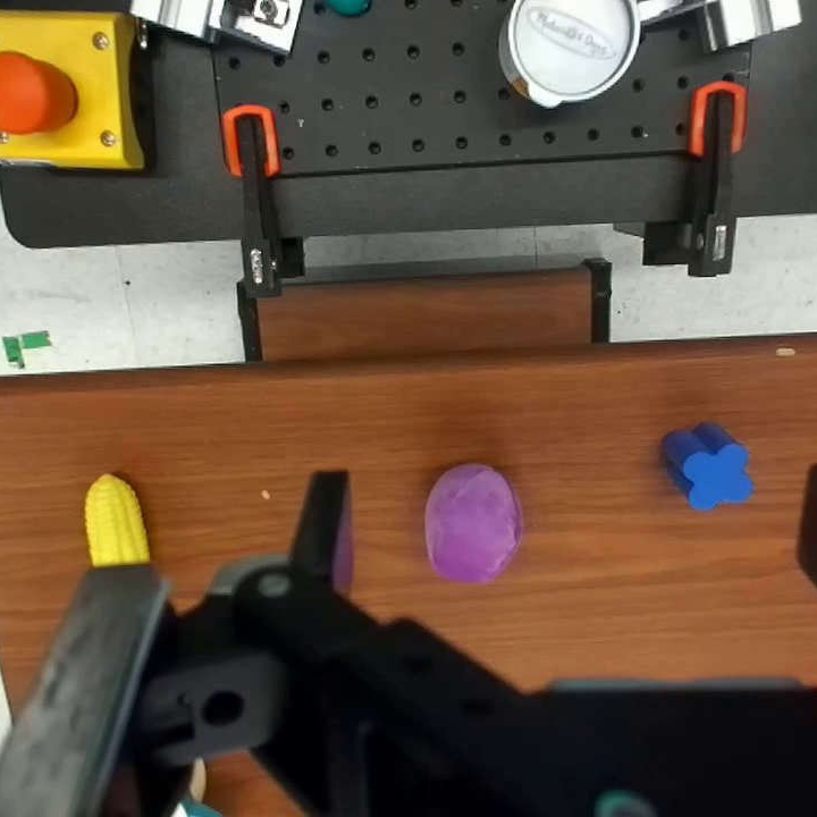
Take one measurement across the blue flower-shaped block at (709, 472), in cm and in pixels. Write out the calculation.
Real span ≈ 4.8 cm
Opposite edges: (699, 425), (716, 506)
Span in pixels = sqrt((716 - 699)^2 + (506 - 425)^2) = 83 px
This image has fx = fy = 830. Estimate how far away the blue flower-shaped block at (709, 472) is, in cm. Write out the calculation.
Distance = focal length * real span / span in pixels = 830 * 4.8 / 83 = 48.0 cm
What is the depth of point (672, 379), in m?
0.486
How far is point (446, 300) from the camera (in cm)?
65.1
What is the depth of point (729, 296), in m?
1.230
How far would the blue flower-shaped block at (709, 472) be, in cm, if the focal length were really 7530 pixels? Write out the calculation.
Distance = focal length * real span / span in pixels = 7530 * 4.8 / 83 = 435.5 cm
